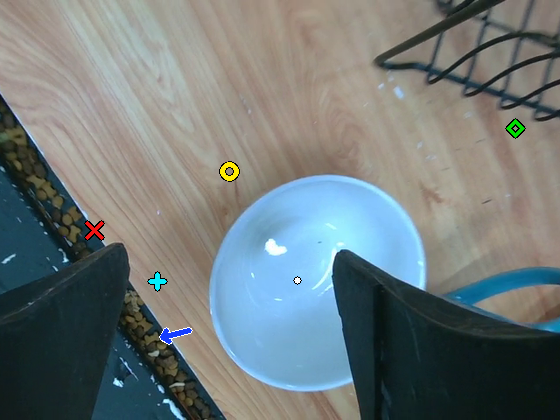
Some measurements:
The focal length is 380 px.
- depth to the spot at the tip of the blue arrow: 25.7 cm
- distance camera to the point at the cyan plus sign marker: 23.3 cm
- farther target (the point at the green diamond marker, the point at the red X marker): the point at the green diamond marker
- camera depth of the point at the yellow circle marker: 23.3 cm
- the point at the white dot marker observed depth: 24.7 cm
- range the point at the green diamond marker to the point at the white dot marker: 18.9 cm
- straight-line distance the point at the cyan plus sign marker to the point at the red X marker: 5.0 cm
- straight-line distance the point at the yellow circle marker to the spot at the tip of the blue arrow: 12.7 cm
